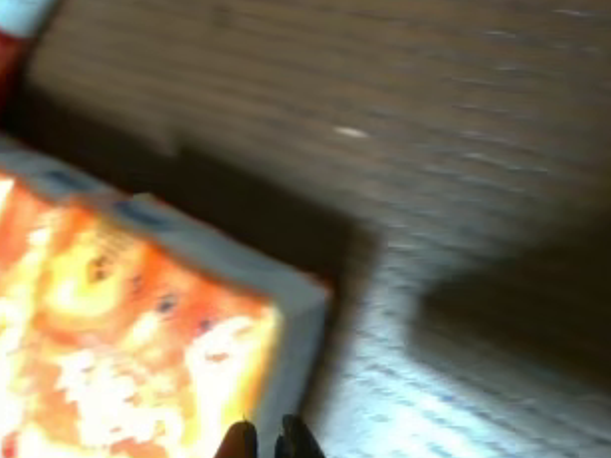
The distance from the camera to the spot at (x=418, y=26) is 11.3 centimetres.
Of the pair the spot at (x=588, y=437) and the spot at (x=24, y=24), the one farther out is the spot at (x=24, y=24).
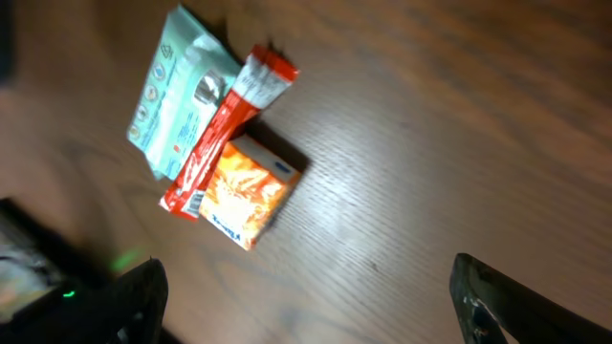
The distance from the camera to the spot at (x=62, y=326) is 6.2 centimetres.
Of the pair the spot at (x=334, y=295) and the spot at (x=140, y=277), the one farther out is the spot at (x=334, y=295).
